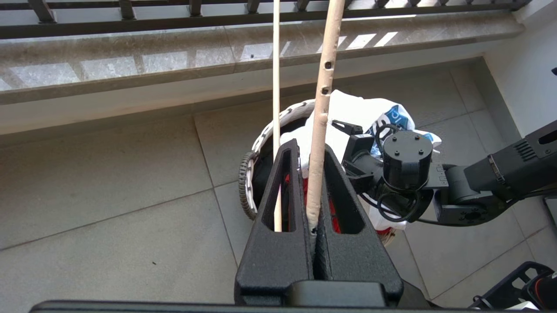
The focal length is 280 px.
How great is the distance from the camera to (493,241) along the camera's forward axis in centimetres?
119.6

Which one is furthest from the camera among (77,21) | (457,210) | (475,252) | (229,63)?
(475,252)

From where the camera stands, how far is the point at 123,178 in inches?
31.01

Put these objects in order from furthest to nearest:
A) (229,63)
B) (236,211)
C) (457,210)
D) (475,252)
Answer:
(475,252)
(236,211)
(229,63)
(457,210)

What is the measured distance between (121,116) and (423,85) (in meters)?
1.196

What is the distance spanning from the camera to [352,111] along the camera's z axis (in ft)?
1.959

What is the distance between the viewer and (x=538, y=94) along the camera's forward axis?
120.6 cm

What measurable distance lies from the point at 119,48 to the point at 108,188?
0.383 metres

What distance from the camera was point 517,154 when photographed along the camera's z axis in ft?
1.115

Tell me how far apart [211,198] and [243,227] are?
132 mm

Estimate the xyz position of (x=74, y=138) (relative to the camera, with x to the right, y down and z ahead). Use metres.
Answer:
(-0.556, -0.058, 0.766)

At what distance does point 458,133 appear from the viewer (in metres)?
1.282

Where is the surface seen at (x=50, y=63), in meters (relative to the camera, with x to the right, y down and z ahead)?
(-0.436, -0.183, 0.540)

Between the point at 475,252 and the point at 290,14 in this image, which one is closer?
the point at 290,14

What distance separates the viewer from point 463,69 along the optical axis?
1.379 meters

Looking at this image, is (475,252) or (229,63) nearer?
(229,63)

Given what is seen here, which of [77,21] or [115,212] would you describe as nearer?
[77,21]

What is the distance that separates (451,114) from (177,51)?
3.975 ft

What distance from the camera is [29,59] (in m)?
0.529

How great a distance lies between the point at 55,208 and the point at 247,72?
60.5 centimetres

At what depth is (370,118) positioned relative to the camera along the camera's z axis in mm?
576

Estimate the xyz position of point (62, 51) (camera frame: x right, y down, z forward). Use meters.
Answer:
(-0.422, -0.211, 0.550)

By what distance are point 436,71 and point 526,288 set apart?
1011 mm
